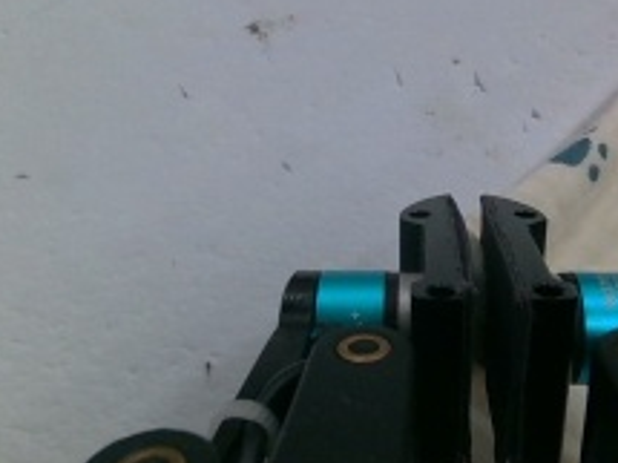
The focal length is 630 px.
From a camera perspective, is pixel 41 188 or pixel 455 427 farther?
pixel 41 188

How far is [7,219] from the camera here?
0.138 metres

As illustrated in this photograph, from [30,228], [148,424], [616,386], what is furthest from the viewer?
[30,228]

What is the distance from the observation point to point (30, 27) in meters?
0.166

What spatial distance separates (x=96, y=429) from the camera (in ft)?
0.383

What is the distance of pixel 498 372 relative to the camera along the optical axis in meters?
0.085

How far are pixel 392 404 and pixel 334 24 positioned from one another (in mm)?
129

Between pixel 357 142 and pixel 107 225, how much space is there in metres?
0.058

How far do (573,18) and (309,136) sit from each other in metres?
0.089

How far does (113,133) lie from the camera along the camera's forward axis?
0.149 meters

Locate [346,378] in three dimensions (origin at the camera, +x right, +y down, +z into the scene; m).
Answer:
(0.004, 0.015, 0.066)

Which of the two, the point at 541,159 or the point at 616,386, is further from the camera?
the point at 541,159

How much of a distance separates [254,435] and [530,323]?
3.5cm

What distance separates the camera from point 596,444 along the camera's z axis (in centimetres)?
6.8

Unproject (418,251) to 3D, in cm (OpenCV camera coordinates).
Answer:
(1.8, 0.3, 9.9)

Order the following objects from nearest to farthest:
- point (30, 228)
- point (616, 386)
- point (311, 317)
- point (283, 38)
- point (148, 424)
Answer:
point (616, 386) < point (311, 317) < point (148, 424) < point (30, 228) < point (283, 38)

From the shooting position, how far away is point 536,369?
0.076 meters

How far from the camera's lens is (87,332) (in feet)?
0.412

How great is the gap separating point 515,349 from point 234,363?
61 millimetres

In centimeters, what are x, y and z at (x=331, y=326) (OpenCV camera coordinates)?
(0.3, 1.3, 8.4)

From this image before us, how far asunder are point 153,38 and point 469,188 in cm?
8.8

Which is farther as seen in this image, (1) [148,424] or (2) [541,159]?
(2) [541,159]

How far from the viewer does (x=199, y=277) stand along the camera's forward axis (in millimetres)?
131
